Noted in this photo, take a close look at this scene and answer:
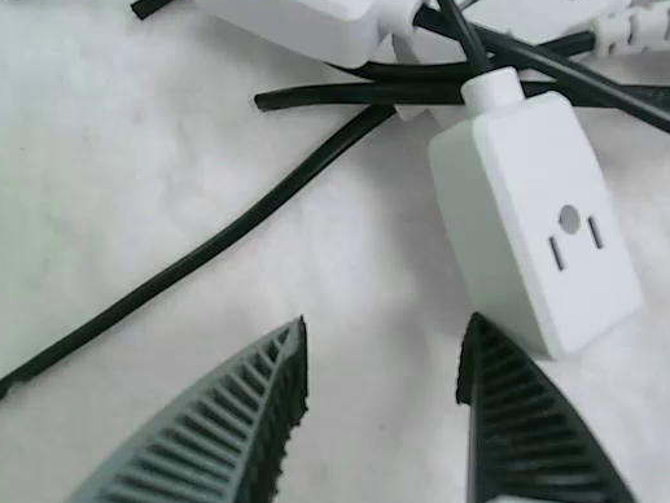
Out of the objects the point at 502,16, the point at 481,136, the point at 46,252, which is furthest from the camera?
the point at 46,252

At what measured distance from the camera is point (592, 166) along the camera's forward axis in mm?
114

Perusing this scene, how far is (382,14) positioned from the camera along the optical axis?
0.120m

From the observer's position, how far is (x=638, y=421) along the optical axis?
12.9cm

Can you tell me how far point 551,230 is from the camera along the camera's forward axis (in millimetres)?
109

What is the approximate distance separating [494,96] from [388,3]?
2.9 cm

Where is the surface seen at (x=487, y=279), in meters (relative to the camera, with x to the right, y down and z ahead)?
(0.031, 0.006, 0.118)

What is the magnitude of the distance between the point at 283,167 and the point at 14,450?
96 millimetres

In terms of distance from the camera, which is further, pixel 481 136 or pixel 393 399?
pixel 393 399

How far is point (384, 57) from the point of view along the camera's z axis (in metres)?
0.146

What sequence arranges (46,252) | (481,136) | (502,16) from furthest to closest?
(46,252)
(502,16)
(481,136)

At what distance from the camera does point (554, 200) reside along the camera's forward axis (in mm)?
110

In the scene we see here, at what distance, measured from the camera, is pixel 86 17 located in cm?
16.7

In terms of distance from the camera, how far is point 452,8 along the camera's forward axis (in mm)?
120

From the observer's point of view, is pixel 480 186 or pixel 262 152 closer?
pixel 480 186

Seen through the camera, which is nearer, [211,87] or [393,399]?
[393,399]

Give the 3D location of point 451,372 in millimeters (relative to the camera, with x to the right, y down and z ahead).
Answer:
(27, 28, 136)

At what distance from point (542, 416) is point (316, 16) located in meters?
0.088

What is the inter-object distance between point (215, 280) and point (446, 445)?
0.221 ft

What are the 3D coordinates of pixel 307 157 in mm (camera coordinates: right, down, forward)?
(-7, -24, 150)

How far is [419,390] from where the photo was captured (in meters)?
0.136

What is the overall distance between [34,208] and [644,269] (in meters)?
0.154

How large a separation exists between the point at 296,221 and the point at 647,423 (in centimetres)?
9.2
